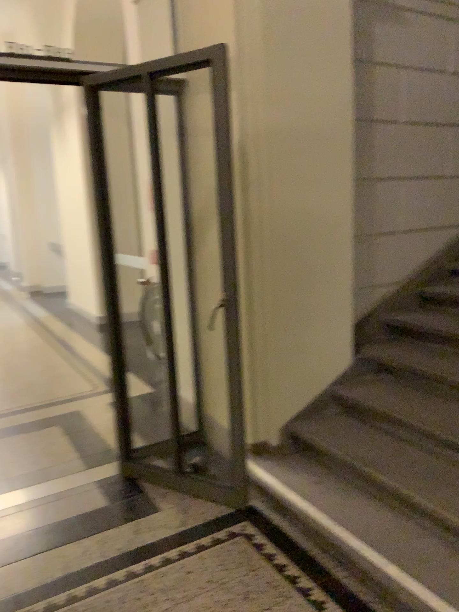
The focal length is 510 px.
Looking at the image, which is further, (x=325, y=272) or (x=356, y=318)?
(x=356, y=318)

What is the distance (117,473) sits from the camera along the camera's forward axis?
290 cm

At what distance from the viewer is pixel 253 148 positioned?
2.47 metres

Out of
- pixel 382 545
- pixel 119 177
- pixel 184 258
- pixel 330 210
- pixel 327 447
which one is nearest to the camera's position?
pixel 382 545

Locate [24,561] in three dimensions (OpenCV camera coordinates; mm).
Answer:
(-885, 1103, 2193)

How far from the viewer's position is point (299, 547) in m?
2.22

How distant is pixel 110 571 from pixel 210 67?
2.19 m

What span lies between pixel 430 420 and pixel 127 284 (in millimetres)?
3239

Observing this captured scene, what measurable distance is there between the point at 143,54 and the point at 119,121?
117 centimetres

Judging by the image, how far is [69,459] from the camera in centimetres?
311

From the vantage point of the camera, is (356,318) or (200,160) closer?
(200,160)

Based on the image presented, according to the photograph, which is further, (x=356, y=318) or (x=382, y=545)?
(x=356, y=318)

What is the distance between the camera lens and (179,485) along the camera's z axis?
2705mm

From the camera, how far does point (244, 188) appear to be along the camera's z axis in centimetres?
252

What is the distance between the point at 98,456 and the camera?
10.2ft

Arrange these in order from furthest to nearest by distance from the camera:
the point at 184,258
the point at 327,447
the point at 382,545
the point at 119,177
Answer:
1. the point at 119,177
2. the point at 184,258
3. the point at 327,447
4. the point at 382,545

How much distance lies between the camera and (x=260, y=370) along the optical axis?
8.75ft

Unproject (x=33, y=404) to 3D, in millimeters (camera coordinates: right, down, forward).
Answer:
(-1540, 781, 4004)

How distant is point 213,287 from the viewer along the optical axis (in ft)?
8.91

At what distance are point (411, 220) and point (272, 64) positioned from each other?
1607 millimetres

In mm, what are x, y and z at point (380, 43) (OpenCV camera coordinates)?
(917, -1601, 3139)

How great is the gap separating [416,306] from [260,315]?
4.19 ft

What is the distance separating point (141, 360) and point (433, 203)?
2.73 meters
